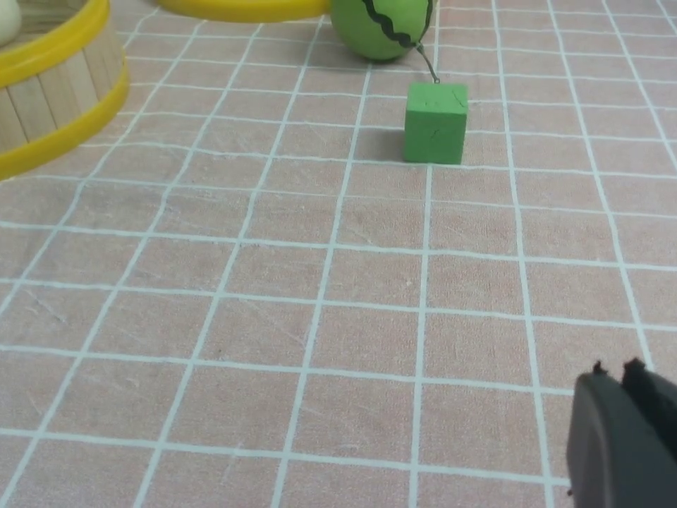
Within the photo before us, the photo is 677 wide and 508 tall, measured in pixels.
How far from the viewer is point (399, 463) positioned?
0.789ft

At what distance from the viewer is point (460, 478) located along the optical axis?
23.5 centimetres

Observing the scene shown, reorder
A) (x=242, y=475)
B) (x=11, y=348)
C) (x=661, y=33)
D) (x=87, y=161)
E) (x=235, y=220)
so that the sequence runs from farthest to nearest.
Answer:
1. (x=661, y=33)
2. (x=87, y=161)
3. (x=235, y=220)
4. (x=11, y=348)
5. (x=242, y=475)

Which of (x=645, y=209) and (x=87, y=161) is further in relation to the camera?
(x=87, y=161)

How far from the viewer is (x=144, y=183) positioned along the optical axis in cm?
38.2

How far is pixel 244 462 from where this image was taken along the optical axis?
243 mm

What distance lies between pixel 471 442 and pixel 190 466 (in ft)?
0.353

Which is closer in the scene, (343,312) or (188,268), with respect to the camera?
(343,312)

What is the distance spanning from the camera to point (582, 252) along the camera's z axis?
0.324 meters

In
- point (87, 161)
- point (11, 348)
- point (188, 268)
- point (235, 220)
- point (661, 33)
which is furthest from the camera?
point (661, 33)

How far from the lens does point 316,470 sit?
239mm

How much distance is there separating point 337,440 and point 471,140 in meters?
0.231

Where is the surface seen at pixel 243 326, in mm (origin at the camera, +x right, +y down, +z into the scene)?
(-43, 33, 295)

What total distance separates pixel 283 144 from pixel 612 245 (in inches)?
8.06

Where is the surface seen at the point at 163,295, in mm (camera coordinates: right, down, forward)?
(-84, 20, 312)

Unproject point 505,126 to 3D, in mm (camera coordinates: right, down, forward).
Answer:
(109, -83, 418)

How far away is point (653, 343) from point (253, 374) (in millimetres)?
176

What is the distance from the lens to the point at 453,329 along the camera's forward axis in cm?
28.9

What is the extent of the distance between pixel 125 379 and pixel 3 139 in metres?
0.186

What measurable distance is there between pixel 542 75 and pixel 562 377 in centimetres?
27.7

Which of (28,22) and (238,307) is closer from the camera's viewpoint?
(238,307)

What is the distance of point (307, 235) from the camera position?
34.1 cm

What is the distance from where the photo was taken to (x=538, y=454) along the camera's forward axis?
0.241 meters
